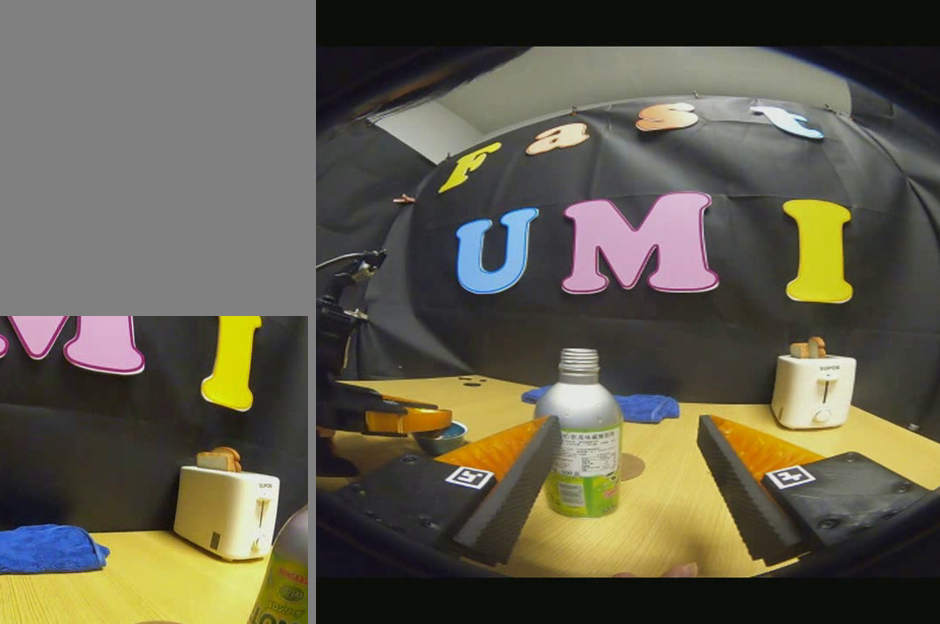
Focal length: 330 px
1. Given 320 mm, is the spot at (1, 487) nearer the camera than that? True or false?
false
2. Given 1500 mm, is the spot at (200, 498) nearer the camera than that? True or false?
true
3. Given 200 mm, is the spot at (202, 561) nearer the camera than that? True or false?
false
4. Given 340 mm, is the spot at (79, 431) nearer the camera than that? True or false?
false
5. Given 1000 mm, is the spot at (105, 434) nearer the camera than that? True or false?
true
